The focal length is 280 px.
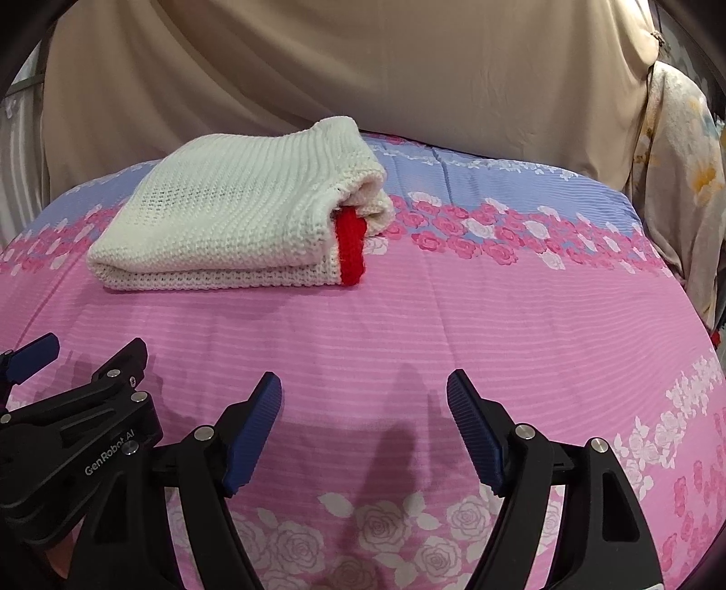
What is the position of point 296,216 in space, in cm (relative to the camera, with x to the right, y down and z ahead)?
(-4.1, -5.2, 15.7)

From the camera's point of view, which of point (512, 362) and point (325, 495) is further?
point (512, 362)

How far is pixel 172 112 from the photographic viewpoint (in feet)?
1.249

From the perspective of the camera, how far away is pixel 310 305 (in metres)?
0.183

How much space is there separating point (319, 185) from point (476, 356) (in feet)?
0.512

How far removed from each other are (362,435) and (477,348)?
93mm

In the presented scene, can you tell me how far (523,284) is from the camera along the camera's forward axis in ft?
0.718

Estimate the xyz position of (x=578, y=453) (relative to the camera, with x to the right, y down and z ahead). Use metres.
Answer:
(0.068, 0.048, 0.060)

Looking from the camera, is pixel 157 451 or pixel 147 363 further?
pixel 147 363

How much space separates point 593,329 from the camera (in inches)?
7.12

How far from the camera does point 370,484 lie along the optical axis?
0.369 ft

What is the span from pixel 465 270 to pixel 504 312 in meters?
0.050

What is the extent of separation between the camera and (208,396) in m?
0.133

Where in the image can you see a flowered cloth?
(680, 191)

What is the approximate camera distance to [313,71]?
13.97 inches

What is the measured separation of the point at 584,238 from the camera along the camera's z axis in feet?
0.996

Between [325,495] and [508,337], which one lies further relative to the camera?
[508,337]

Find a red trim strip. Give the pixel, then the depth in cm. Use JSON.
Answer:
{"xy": [350, 247], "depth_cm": 19.1}

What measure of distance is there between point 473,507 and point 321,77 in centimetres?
57.2
